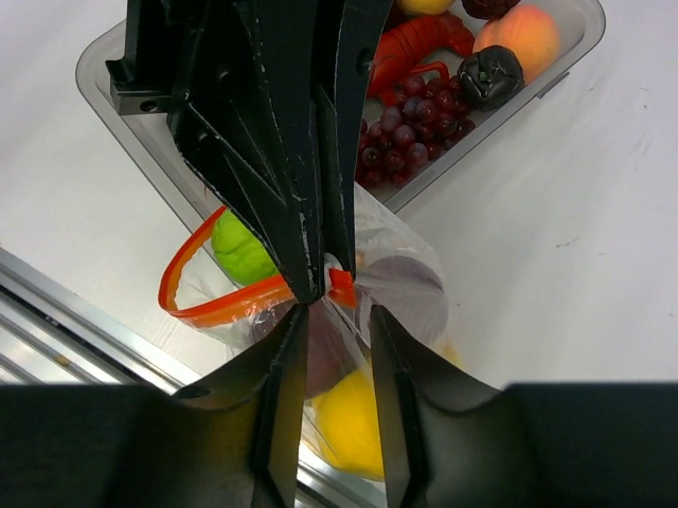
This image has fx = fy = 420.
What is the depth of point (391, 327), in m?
0.12
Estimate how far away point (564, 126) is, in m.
0.45
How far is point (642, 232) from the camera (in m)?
0.42
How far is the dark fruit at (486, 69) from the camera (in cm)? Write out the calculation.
Real size ≈ 5.2 cm
Edge pixels: (477, 51), (503, 104)
Size in pixels = sqrt((503 - 477)^2 + (104 - 51)^2) = 59 px
Depth = focal length * real size / size in pixels = 420 * 5.2 / 59 = 37.0 cm
